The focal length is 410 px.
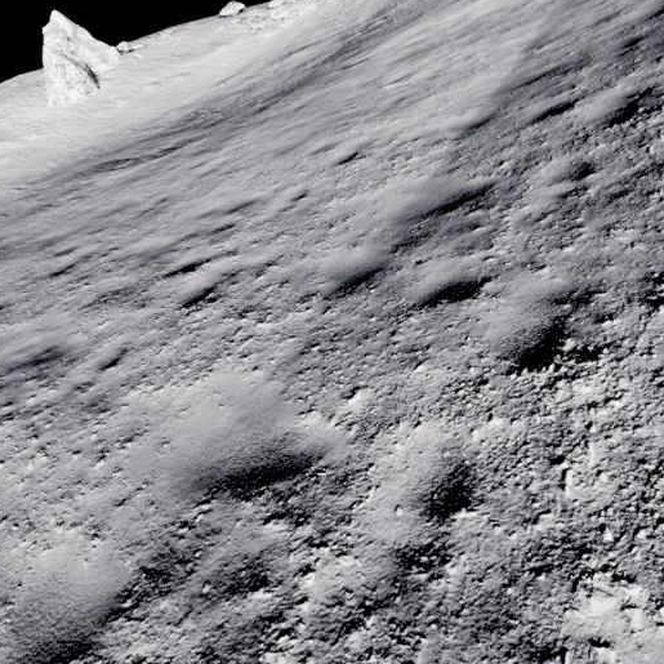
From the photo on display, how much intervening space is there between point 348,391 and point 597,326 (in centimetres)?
192

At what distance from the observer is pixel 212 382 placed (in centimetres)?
408

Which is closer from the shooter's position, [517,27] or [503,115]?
[503,115]

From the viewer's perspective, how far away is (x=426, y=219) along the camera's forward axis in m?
5.35

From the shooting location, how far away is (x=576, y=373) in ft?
9.59

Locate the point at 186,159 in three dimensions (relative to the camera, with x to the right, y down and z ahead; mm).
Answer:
(-4191, -4927, 11811)

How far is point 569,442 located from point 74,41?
3178cm

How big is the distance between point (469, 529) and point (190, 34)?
1294 inches

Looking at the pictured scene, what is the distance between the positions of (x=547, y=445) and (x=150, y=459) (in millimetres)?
3089

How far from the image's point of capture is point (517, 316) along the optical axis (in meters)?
3.46

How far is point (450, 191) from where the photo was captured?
18.5 ft

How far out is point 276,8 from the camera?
83.9ft

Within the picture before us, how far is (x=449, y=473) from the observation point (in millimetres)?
2681

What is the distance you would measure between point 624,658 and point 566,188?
172 inches

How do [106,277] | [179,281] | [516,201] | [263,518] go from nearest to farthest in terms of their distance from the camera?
[263,518]
[516,201]
[179,281]
[106,277]

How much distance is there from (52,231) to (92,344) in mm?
6731

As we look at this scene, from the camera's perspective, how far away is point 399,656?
2057mm

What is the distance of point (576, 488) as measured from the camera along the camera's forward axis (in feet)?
7.91

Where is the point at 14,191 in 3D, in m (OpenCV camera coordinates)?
(-11.71, -5.16, 14.89)

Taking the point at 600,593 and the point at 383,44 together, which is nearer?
the point at 600,593

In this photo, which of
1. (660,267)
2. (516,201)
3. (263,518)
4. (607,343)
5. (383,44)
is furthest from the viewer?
(383,44)

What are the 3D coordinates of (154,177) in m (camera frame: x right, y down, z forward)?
(-4.93, -4.25, 11.33)

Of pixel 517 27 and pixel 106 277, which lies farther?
pixel 517 27
